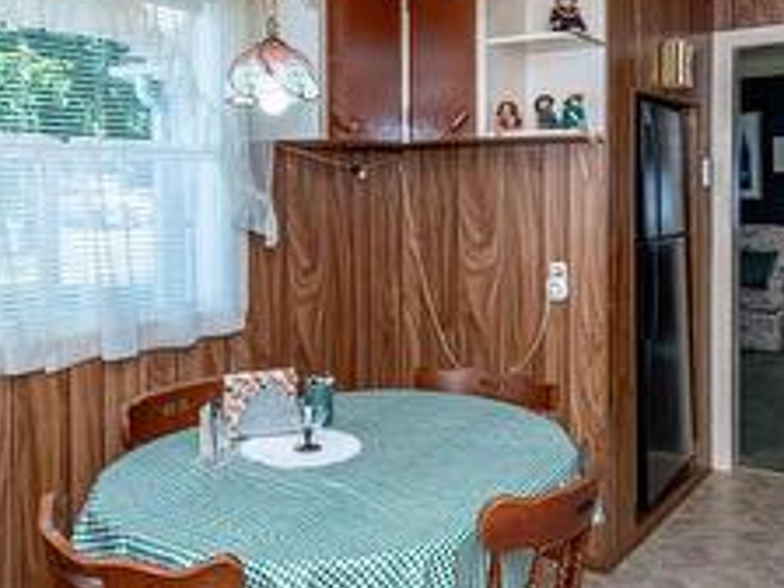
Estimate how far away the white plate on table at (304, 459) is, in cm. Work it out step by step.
Endpoints: (241, 456), (361, 442)
Real size ≈ 28.8 cm
Apparent size = √((361 - 241)² + (456 - 442)²) = 121 px
Focal length ≈ 910 px
Depth = focal length · real size / apparent size = 910 · 28.8 / 121 = 216.6 cm
